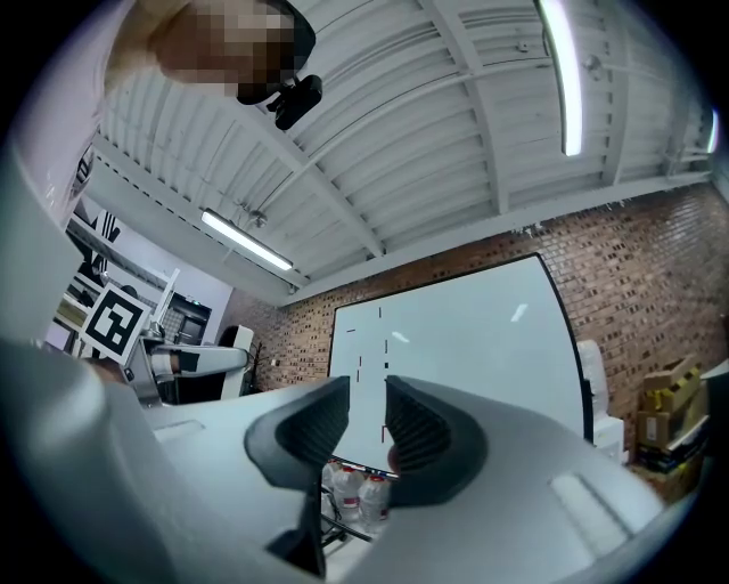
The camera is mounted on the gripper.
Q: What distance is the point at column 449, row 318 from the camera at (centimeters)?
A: 72.2cm.
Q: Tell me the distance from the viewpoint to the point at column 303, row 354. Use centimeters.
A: 221.0cm.
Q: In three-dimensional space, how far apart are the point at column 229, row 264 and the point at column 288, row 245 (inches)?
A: 42.2in.
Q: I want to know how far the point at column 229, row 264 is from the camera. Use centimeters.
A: 229.3cm.
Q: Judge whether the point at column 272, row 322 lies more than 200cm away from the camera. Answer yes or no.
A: Yes.
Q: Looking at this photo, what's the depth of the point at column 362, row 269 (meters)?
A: 2.266m.
